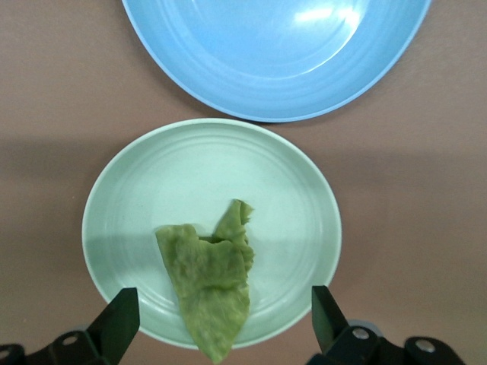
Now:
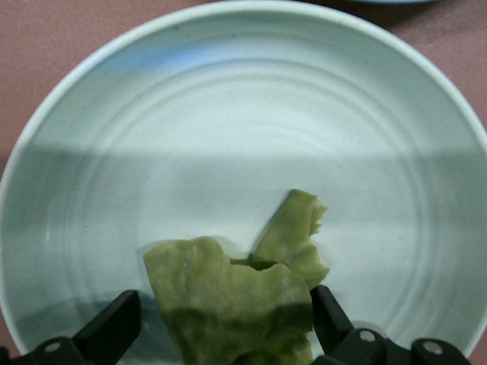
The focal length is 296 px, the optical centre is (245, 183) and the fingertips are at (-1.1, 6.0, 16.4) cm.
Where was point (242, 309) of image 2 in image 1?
[205, 263]
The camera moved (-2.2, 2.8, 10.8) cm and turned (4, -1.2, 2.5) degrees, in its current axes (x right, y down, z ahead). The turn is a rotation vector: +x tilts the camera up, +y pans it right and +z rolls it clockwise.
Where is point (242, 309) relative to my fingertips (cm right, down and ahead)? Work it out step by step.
Match in image 1: (205, 263)
Lens distortion: small, but there's too little parallax to triangulate reliably
Estimated depth ≈ 12.0 cm
Right of the camera = (x - centre x) × depth / focal length = (242 - 245) × 12.0 / 296 = -0.1 cm
Down from the camera = (y - centre y) × depth / focal length = (309 - 183) × 12.0 / 296 = 5.1 cm
Offset = (right, down, depth) - fingertips = (-0.1, 5.1, 12.0) - (-1.1, 6.0, 16.4) = (1.0, -0.9, -4.4) cm
Between the fingers? maybe
